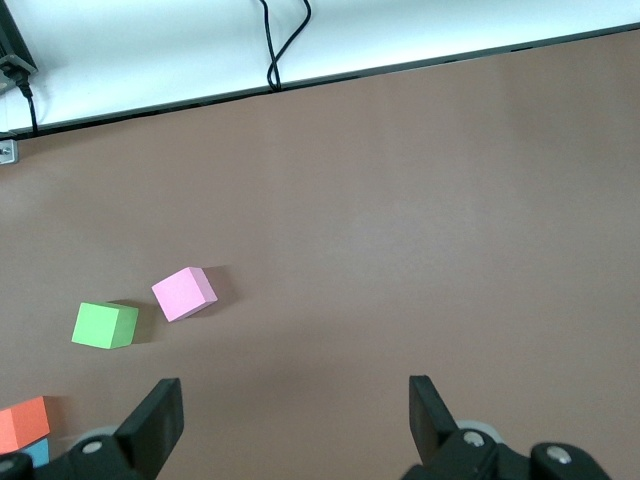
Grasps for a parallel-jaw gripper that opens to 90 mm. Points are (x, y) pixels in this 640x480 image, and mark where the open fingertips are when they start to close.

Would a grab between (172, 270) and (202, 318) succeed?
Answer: Yes

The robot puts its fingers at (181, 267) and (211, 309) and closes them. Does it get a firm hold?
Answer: Yes

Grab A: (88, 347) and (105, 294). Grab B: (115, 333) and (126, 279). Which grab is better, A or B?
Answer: A

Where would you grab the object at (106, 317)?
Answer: [[101, 351], [111, 294]]

